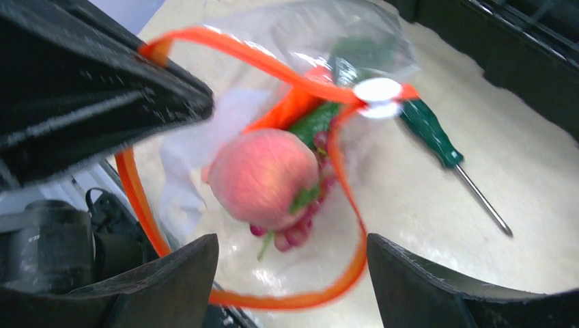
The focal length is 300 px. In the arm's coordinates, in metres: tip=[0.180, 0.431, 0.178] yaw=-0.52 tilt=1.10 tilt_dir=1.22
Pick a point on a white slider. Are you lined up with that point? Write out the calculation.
White slider: pixel (377, 90)
Going straight down, the gripper lands at: (341, 255)
Gap right in the image ≈ 0.048 m
Gap up in the image ≈ 0.048 m
Image right, in the arm's axes = (cos(yaw), sin(yaw)) = (cos(-0.52), sin(-0.52)) = (0.868, -0.497)
Image up, in the arm's axes = (-sin(yaw), cos(yaw)) = (0.497, 0.868)
Move = gap right * image right + gap up * image up = 0.048 * (0.868, -0.497) + 0.048 * (0.497, 0.868) = (0.066, 0.018) m
Target = tip + move = (0.180, 0.431) + (0.066, 0.018) = (0.246, 0.449) m
Length of the move = sqrt(0.066^2 + 0.018^2) = 0.068 m
Lined up (within 0.02 m)? 0.068 >= 0.02, so no
